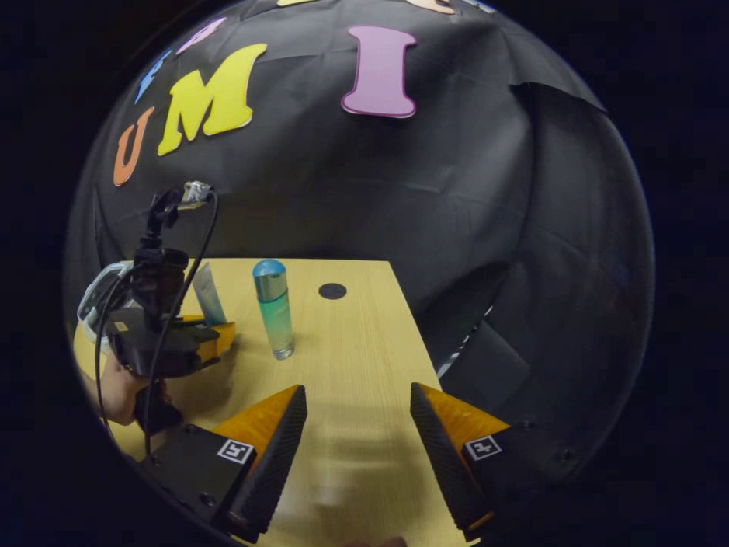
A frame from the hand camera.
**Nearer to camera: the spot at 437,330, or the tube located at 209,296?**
Closer: the tube located at 209,296

